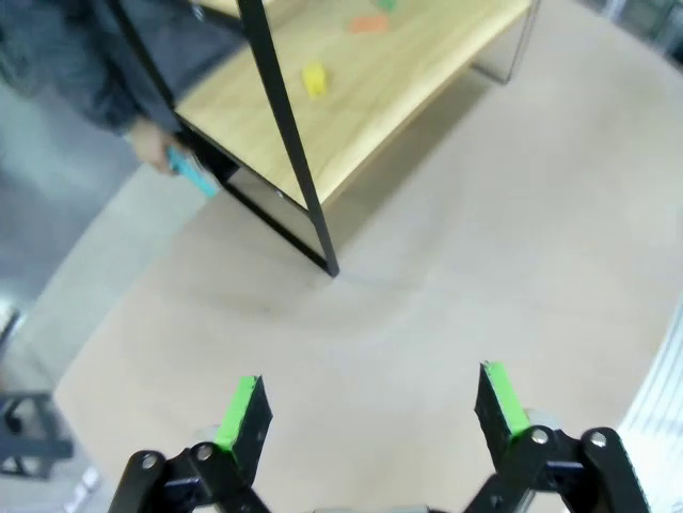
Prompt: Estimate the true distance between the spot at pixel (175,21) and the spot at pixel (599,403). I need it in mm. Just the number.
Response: 747

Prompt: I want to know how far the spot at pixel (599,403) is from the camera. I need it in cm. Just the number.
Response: 36.9

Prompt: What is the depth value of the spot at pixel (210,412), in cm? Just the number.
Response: 40.5

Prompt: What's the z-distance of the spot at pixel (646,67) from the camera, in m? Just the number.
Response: 0.534

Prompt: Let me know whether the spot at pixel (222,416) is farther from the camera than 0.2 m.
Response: yes

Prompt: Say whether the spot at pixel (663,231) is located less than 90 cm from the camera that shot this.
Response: yes

